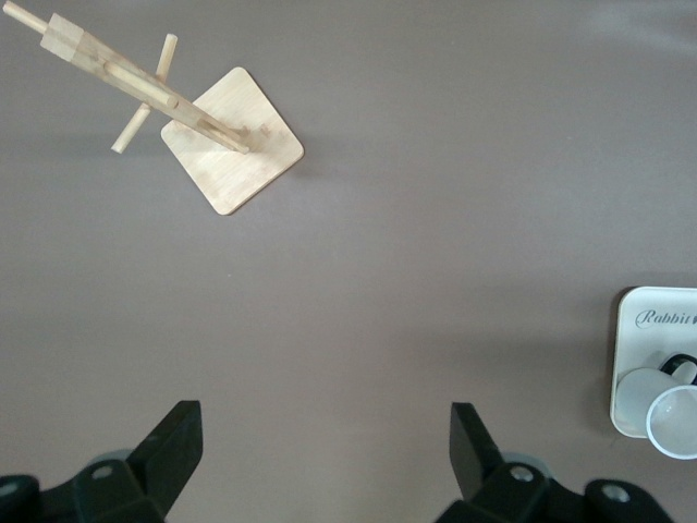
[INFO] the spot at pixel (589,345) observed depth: 612 millimetres
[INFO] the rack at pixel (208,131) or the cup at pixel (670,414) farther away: the cup
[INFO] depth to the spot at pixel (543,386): 621 millimetres
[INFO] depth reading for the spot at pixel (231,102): 619 millimetres
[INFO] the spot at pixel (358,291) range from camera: 632 millimetres
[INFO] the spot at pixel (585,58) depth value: 584 millimetres
